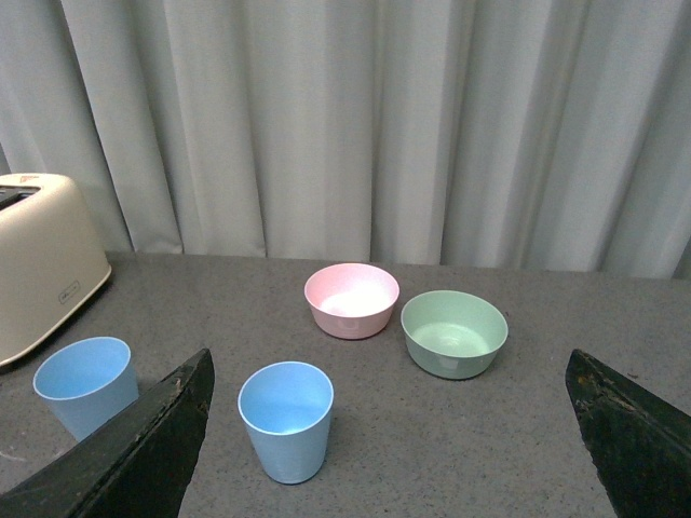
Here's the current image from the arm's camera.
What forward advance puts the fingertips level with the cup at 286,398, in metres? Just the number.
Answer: 0.206
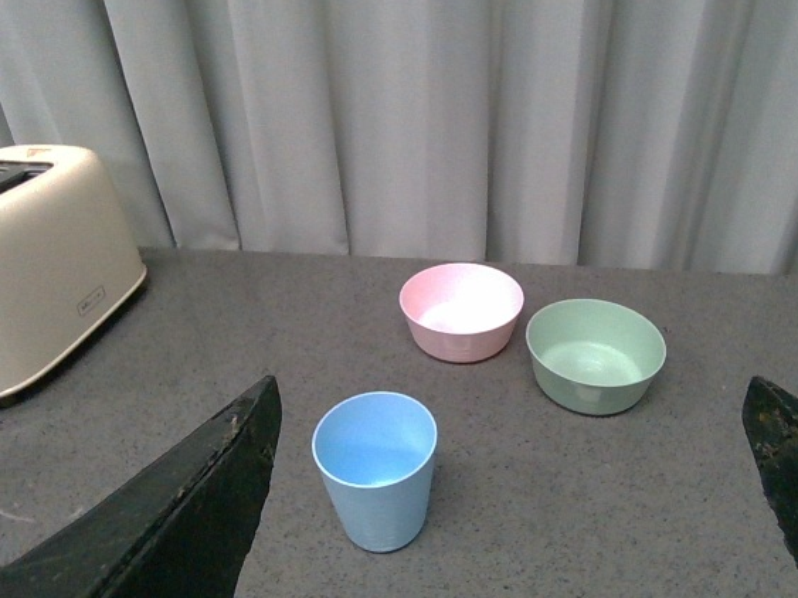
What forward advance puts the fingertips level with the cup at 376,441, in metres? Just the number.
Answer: 0.207
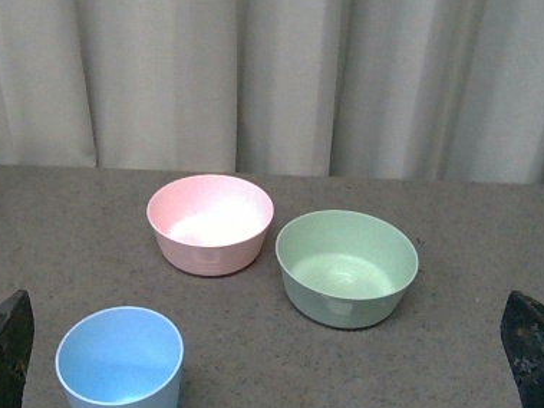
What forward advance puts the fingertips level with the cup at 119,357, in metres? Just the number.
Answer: 0.204
